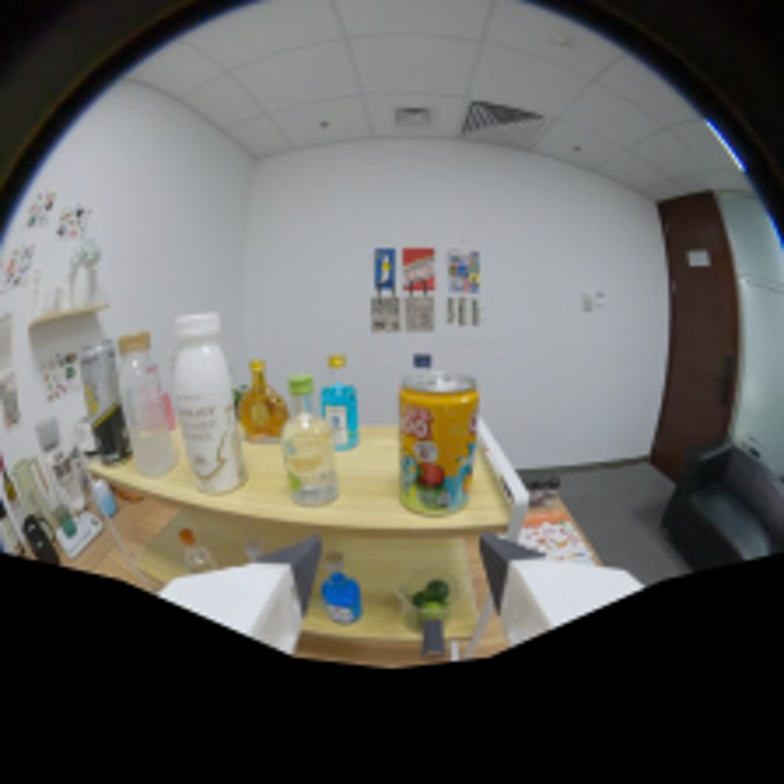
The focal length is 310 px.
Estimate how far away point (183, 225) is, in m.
1.147
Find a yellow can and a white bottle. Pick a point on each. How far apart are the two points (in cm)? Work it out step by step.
Yellow can: pixel (439, 411), depth ≈ 18.6 cm
White bottle: pixel (201, 383), depth ≈ 20.0 cm
Offset across the image ≈ 17.4 cm
Depth offset = 20.0 − 18.6 = 1.4 cm
Total distance = √(offset across the image² + depth offset²) = √(17.4² + 1.4²) = 17.5 cm
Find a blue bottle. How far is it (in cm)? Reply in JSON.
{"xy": [337, 397], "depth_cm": 30.4}
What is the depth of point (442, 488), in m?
0.198
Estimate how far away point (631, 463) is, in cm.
213.0
